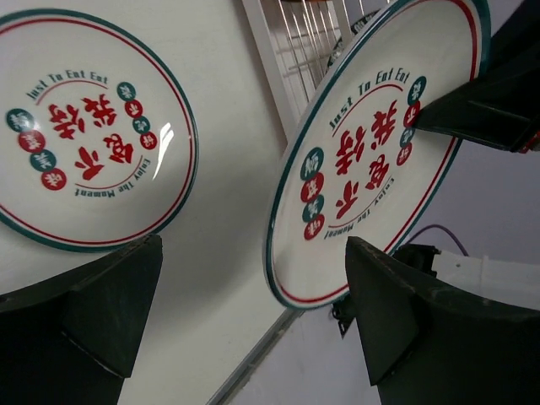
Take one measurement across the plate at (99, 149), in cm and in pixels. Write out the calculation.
Actual size ≈ 20.0 cm
Edges: (99, 18), (99, 250)
Size in the image = 250 − 18 = 232 px
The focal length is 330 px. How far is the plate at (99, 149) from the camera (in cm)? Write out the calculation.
Distance from the camera = focal length × actual size / size in the image = 330 × 20.0 / 232 = 28.4 cm
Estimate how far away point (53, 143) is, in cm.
26.0
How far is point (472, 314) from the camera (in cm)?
6.1
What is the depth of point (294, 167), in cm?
14.4
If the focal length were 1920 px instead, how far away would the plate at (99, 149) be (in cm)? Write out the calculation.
Distance from the camera = focal length × actual size / size in the image = 1920 × 20.0 / 232 = 165.5 cm
